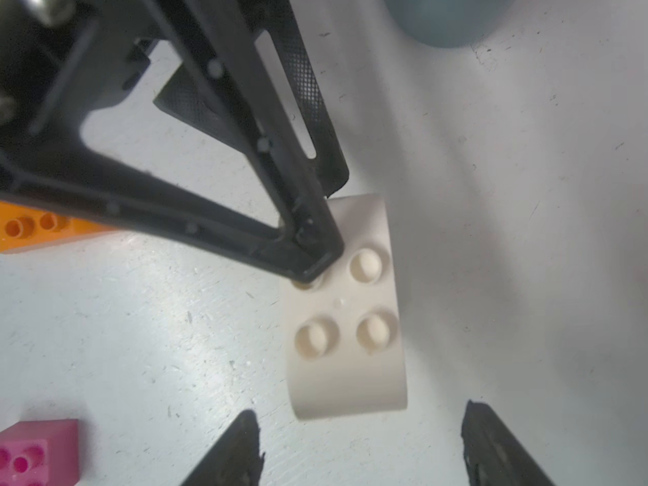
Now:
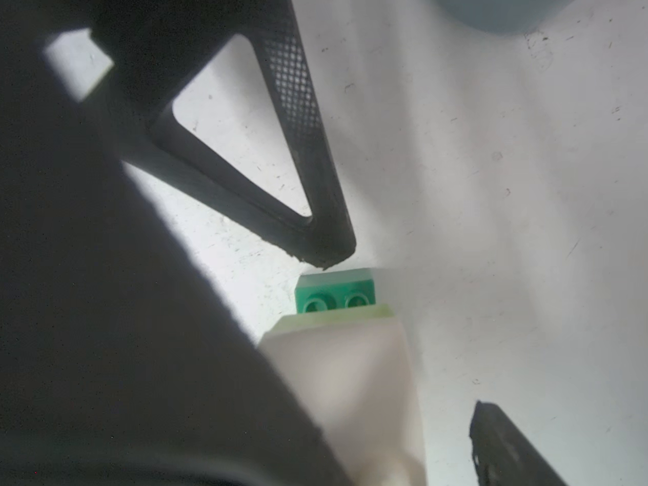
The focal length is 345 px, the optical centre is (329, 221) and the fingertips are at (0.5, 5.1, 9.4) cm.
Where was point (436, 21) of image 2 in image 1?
[404, 44]
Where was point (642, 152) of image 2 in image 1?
[580, 128]
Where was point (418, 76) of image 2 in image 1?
[394, 85]
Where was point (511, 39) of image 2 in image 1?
[462, 52]
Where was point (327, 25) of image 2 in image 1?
[324, 55]
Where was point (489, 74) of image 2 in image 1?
[449, 78]
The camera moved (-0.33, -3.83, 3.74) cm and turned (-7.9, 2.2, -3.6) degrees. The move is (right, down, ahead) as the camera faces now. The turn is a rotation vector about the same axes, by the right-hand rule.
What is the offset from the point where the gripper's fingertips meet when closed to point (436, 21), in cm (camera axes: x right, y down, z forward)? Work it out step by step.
In image 1: (404, 44)
Lens distortion: small, but non-square pixels can throw off triangulation
Depth by eye ≈ 14.5 cm
Right of the camera ≈ 4.5 cm
Down from the camera ≈ -7.9 cm
From the fingertips = (right, down, depth) - fingertips = (4.5, -7.9, 14.5) - (0.5, 5.1, 9.4) = (4.0, -13.0, 5.1) cm
Would closing now pinch that exact spot? no
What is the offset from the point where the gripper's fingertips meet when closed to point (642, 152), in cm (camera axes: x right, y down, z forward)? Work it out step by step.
In image 1: (580, 128)
Lens distortion: small
With the camera's turn undone = (580, 128) rotated by (7.9, -2.2, 3.6) degrees = (578, 94)
Parallax in x = 578 - 642 = -64 px
Pixels from centre = 578 - 329 = 249 px
Depth = (focal length · move right - pixels from centre · move ahead) / parallax = (345 · (-0.33) - 249 · 3.74) / (-64) = (-113.85 - 931.26) / (-64) = -1045.11 / (-64) = 16.3 cm
Right of the camera = (x - centre x) · depth / focal length = (642 - 329) · 16.3 / 345 = 14.8 cm
Down from the camera = (y - centre y) · depth / focal length = (152 - 221) · 16.3 / 345 = -3.3 cm
From the fingertips = (right, down, depth) - fingertips = (14.8, -3.3, 16.3) - (0.5, 5.1, 9.4) = (14.3, -8.4, 6.9) cm
Would closing now pinch that exact spot? no
